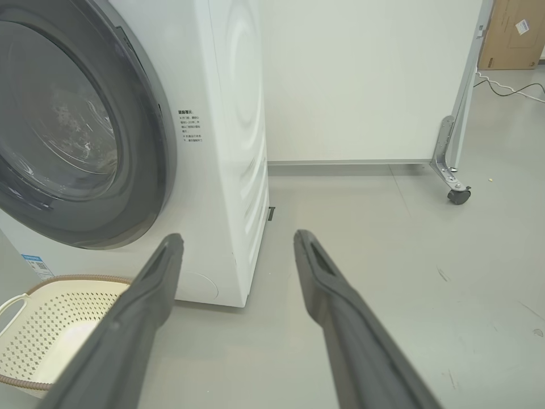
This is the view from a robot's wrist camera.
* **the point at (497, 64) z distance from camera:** 234.8 cm
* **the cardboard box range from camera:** 222.4 cm
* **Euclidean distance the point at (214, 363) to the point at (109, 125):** 49.2 cm
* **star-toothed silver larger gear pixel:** star-toothed silver larger gear not visible
